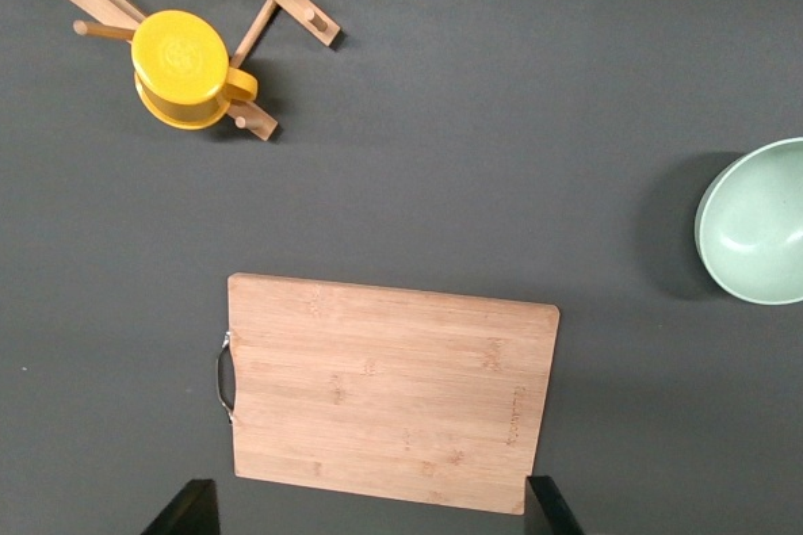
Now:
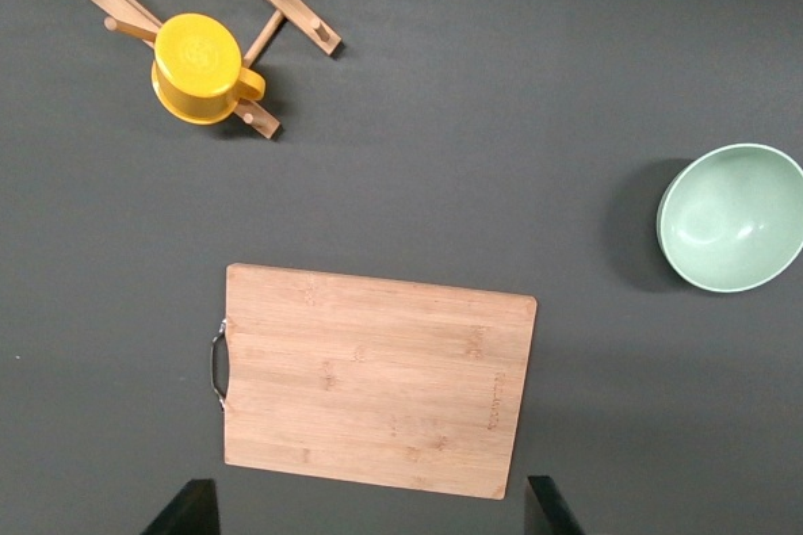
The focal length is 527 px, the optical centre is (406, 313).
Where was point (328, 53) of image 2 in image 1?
[326, 44]
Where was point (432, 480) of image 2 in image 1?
[448, 494]
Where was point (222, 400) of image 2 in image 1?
[230, 413]
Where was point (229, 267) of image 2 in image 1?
[230, 278]
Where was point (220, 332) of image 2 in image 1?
[224, 345]
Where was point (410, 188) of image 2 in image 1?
[421, 191]
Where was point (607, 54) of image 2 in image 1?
[641, 35]
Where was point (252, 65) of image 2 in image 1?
[244, 61]
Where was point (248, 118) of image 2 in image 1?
[240, 122]
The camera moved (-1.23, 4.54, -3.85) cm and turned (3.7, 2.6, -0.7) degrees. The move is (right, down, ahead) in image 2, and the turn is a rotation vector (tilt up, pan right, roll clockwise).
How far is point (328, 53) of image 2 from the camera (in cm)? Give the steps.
Same point in image 1: (326, 44)
Lens distortion: small
With the camera's turn undone = (326, 44) rotated by (-3.7, -2.6, 0.7) degrees = (307, 83)
Shift in y = 83 - 53 = 30 px
Pixels from centre = 83 - 313 = -230 px
Depth = (focal length * move down - pixels from centre * move ahead) / shift = (527 * 4.54 - (-230) * (-3.85)) / 30 = (2392.58 - 885.5) / 30 = 1507.08 / 30 = 50.2 cm
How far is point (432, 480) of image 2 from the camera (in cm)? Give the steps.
Same point in image 1: (448, 494)
Lens distortion: small
With the camera's turn undone = (448, 494) rotated by (-3.7, -2.6, 0.7) degrees = (422, 533)
Shift in y = 533 - 480 = 53 px
Pixels from centre = 533 - 313 = 220 px
Depth = (focal length * move down - pixels from centre * move ahead) / shift = (527 * 4.54 - 220 * (-3.85)) / 53 = (2392.58 - (-847)) / 53 = 3239.58 / 53 = 61.1 cm
